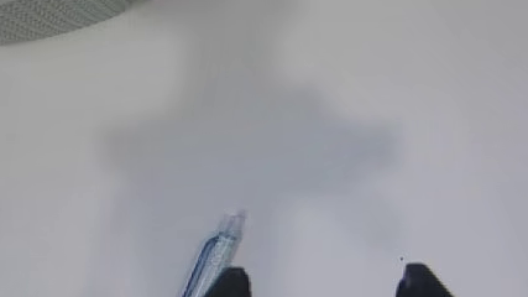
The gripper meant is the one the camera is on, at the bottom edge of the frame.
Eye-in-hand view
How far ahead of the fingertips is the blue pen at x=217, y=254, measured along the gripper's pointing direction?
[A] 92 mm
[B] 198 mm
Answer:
[B] 198 mm
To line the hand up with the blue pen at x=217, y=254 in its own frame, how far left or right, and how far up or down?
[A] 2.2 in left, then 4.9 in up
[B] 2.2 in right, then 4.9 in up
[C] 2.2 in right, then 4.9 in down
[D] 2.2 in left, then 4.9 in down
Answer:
[D] 2.2 in left, then 4.9 in down
